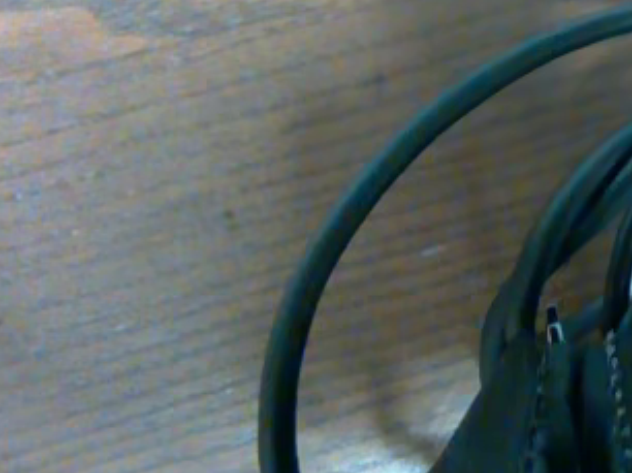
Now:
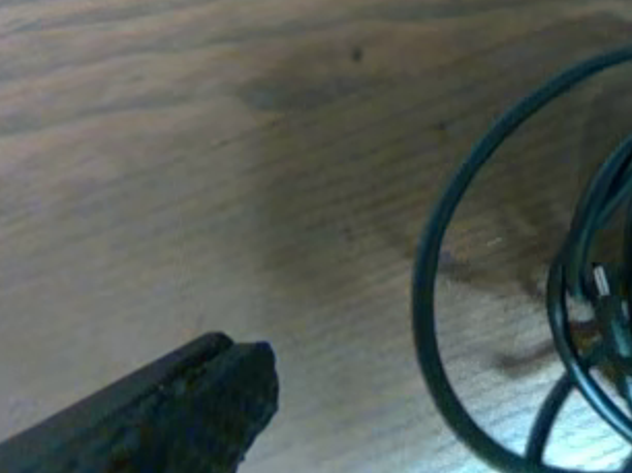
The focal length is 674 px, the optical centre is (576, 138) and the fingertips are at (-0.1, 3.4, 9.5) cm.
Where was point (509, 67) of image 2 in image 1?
[480, 10]
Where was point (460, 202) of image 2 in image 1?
[387, 193]
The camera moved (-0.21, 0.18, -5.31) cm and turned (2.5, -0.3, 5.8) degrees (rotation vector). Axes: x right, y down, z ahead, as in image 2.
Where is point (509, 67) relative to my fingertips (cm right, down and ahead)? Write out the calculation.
In image 1: (480, 10)
Lens distortion: small
With the camera's turn undone = (480, 10) rotated by (-2.5, 0.3, -5.8) degrees = (473, 50)
Disparity in x = 473 − 509 = -36 px
Pixels from centre = 473 − 576 = -103 px
Depth = (focal length × move right − pixels from centre × move ahead) ÷ disparity = (674 × (-0.21) − (-103) × (-5.31)) ÷ (-36) = (-141.54 − 546.93) ÷ (-36) = -688.47 ÷ (-36) = 19.1 cm
Right of the camera = (x − centre x) × depth ÷ focal length = (509 − 576) × 19.1 ÷ 674 = -1.9 cm
Down from the camera = (y − centre y) × depth ÷ focal length = (67 − 138) × 19.1 ÷ 674 = -2.0 cm
From the fingertips = (right, down, depth) − fingertips = (-1.9, -2.0, 19.1) − (-0.1, 3.4, 9.5) = (-1.8, -5.4, 9.6) cm
Between the fingers? no
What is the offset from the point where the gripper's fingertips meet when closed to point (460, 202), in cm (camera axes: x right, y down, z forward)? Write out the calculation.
In image 1: (387, 193)
Lens distortion: small
With the camera's turn undone = (387, 193) rotated by (-2.5, 0.3, -5.8) degrees = (398, 241)
Disparity in x = 398 − 460 = -62 px
Pixels from centre = 398 − 576 = -178 px
Depth = (focal length × move right − pixels from centre × move ahead) ÷ disparity = (674 × (-0.21) − (-178) × (-5.31)) ÷ (-62) = (-141.54 − 945.18) ÷ (-62) = -1086.72 ÷ (-62) = 17.5 cm
Right of the camera = (x − centre x) × depth ÷ focal length = (460 − 576) × 17.5 ÷ 674 = -3.0 cm
Down from the camera = (y − centre y) × depth ÷ focal length = (202 − 138) × 17.5 ÷ 674 = 1.7 cm
From the fingertips = (right, down, depth) − fingertips = (-3.0, 1.7, 17.5) − (-0.1, 3.4, 9.5) = (-2.9, -1.7, 8.0) cm
Between the fingers? no
